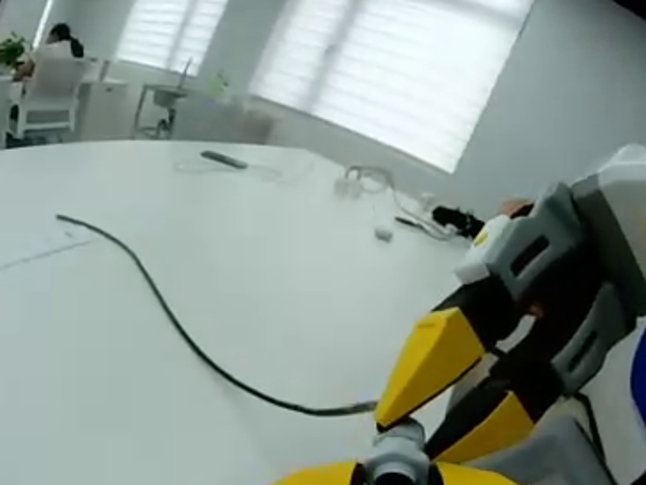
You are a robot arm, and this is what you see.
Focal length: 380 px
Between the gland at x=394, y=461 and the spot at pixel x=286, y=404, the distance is 0.3 metres.
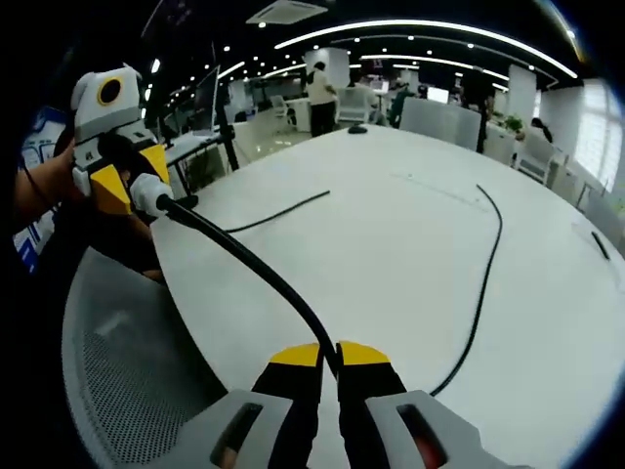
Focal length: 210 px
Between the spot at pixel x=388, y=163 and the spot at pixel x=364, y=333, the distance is 0.5 metres.
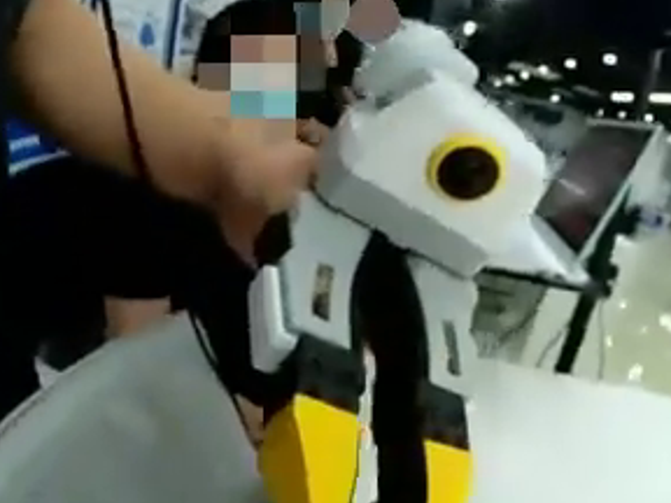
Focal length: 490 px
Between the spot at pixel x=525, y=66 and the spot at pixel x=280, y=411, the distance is 6.2 metres.
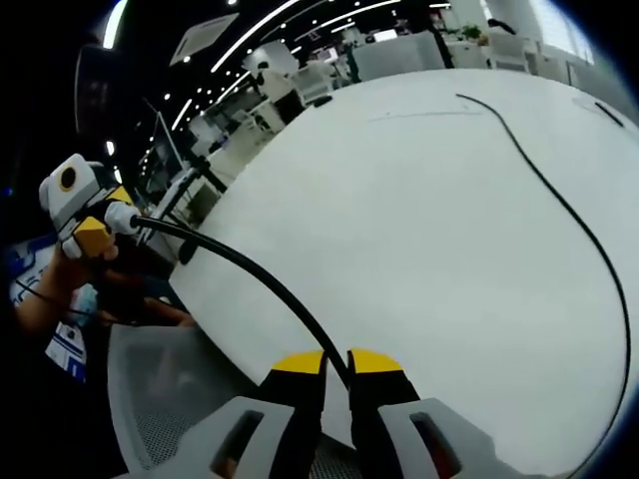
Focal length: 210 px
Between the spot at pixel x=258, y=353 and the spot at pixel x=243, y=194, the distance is 0.5 metres.
